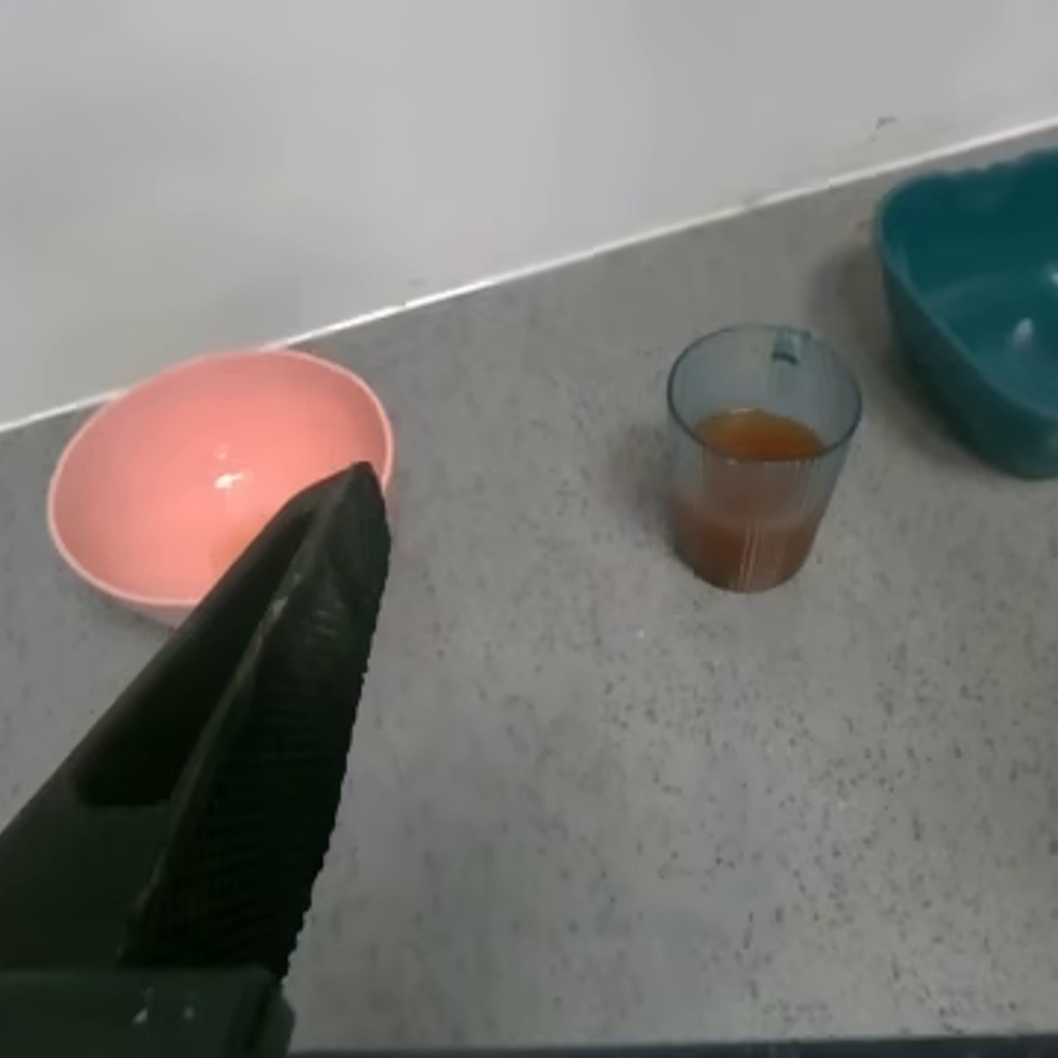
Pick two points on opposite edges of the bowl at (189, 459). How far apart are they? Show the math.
Physical size ≈ 14.9 cm
Edges: (68, 560), (354, 375)
Size in the image = √((354 - 68)² + (560 - 375)²) = 341 px
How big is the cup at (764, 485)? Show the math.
Physical size ≈ 12.5 cm
Edges: (764, 327), (764, 589)
Size in the image = 589 - 327 = 262 px
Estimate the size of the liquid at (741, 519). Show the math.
Physical size ≈ 8.7 cm
Edges: (719, 586), (776, 416)
Size in the image = √((776 - 719)² + (586 - 416)²) = 179 px
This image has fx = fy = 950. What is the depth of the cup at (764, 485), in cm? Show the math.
Distance = focal length · physical size / size in the image = 950 · 12.5 / 262 = 45.3 cm
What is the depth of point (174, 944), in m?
0.070
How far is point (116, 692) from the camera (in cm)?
43.1
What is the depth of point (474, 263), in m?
0.585
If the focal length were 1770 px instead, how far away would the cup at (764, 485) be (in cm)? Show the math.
Distance = focal length · physical size / size in the image = 1770 · 12.5 / 262 = 84.4 cm
